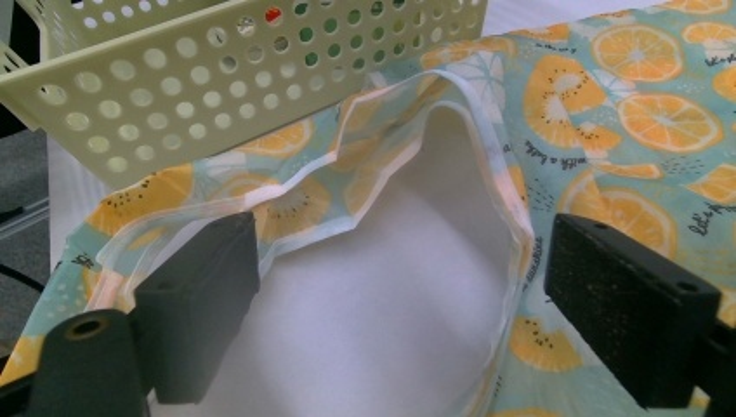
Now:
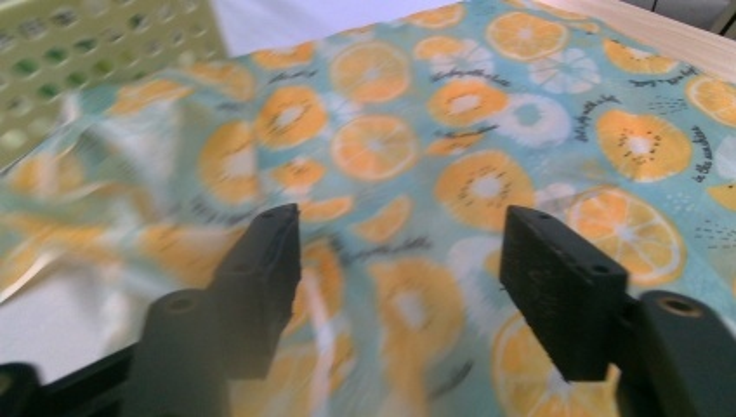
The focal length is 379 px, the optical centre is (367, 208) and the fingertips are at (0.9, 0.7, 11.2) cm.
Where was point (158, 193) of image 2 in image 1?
[496, 133]
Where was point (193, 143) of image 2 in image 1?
[513, 92]
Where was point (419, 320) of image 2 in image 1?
out of view
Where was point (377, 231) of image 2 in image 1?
[714, 193]
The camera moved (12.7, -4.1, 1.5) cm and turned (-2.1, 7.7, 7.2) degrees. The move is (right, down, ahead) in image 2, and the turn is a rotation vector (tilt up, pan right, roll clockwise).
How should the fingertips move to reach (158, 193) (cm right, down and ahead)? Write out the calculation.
Match in image 1: (496, 133)
Lens distortion: small
Without the rotation = (496, 133) rotated by (2.1, -7.7, -7.2) degrees = (431, 109)
Parallax in x = 431 - 158 = 273 px
Pixels from centre = 431 - 367 = 64 px
Depth = (focal length * move right - pixels from centre * move ahead) / parallax = (379 * 12.7 - 64 * 1.5) / 273 = (4813.3 - 96) / 273 = 4717.3 / 273 = 17.3 cm
Right of the camera = (x - centre x) * depth / focal length = (158 - 367) * 17.3 / 379 = -9.5 cm
Down from the camera = (y - centre y) * depth / focal length = (193 - 208) * 17.3 / 379 = -0.7 cm
From the fingertips = (right, down, depth) - fingertips = (-9.5, -0.7, 17.3) - (0.9, 0.7, 11.2) = (-10.4, -1.4, 6.1) cm
Between the fingers? no
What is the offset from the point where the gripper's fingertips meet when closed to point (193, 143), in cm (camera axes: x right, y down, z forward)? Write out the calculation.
Match in image 1: (513, 92)
Lens distortion: small
Without the rotation = (513, 92) rotated by (2.1, -7.7, -7.2) degrees = (443, 68)
Parallax in x = 443 - 193 = 250 px
Pixels from centre = 443 - 367 = 76 px
Depth = (focal length * move right - pixels from centre * move ahead) / parallax = (379 * 12.7 - 76 * 1.5) / 250 = (4813.3 - 114) / 250 = 4699.3 / 250 = 18.8 cm
Right of the camera = (x - centre x) * depth / focal length = (193 - 367) * 18.8 / 379 = -8.6 cm
Down from the camera = (y - centre y) * depth / focal length = (143 - 208) * 18.8 / 379 = -3.2 cm
From the fingertips = (right, down, depth) - fingertips = (-8.6, -3.2, 18.8) - (0.9, 0.7, 11.2) = (-9.5, -3.9, 7.6) cm
Between the fingers? no
